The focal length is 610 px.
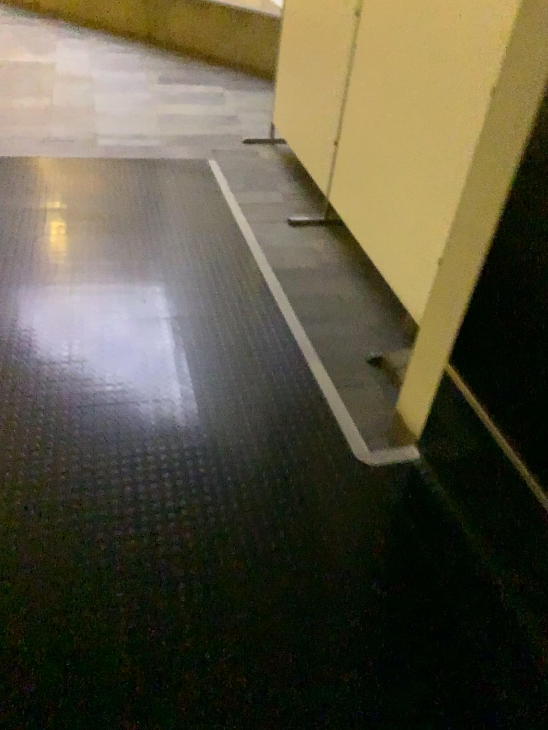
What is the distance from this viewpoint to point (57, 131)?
13.1 ft

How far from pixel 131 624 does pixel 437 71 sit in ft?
6.72

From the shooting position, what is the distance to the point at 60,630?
1304 mm

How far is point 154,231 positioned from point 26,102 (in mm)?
2019

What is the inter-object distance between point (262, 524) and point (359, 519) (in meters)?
0.26

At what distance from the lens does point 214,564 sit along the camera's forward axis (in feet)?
4.88

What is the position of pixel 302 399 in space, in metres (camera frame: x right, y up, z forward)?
(0.10, -0.14, 2.03)

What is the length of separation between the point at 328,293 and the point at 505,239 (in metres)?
1.52

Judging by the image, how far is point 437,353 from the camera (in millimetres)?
1752

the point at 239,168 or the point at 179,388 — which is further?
the point at 239,168

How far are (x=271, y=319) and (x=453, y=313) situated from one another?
91 cm

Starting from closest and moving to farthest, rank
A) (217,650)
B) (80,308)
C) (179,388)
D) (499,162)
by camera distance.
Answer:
(217,650), (499,162), (179,388), (80,308)

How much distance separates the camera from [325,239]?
10.9ft

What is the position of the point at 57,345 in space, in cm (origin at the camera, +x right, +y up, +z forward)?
(-76, 4, 215)

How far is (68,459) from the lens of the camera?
171cm

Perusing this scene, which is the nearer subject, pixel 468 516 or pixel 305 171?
pixel 468 516

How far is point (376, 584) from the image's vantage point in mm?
1479

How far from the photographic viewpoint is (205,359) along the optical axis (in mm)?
2160

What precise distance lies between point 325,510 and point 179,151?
120 inches

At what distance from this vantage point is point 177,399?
77.5 inches

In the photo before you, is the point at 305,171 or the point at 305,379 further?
the point at 305,171

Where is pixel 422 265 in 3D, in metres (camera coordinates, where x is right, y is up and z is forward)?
(0.58, 0.36, 2.39)

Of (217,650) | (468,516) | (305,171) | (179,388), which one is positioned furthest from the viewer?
(305,171)
